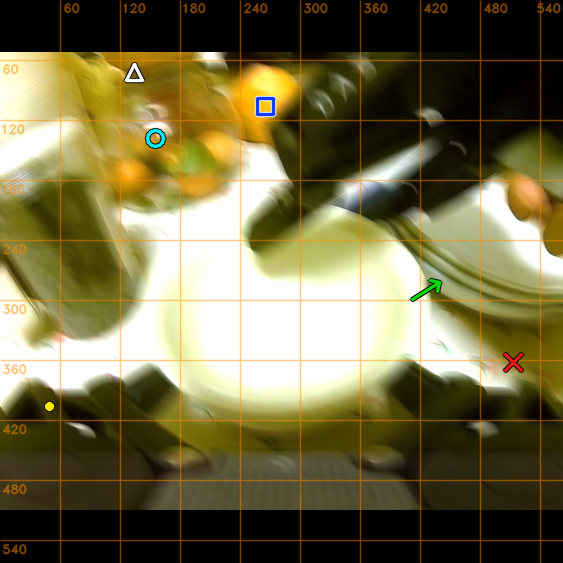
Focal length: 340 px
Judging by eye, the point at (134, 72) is 0.21 m from the camera.
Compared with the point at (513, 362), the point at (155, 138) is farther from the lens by 0.09 m.
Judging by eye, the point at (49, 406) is 0.07 m from the camera.
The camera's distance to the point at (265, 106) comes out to 0.34 m.
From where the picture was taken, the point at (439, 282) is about 0.17 m away.
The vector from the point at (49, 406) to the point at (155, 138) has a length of 0.24 m.
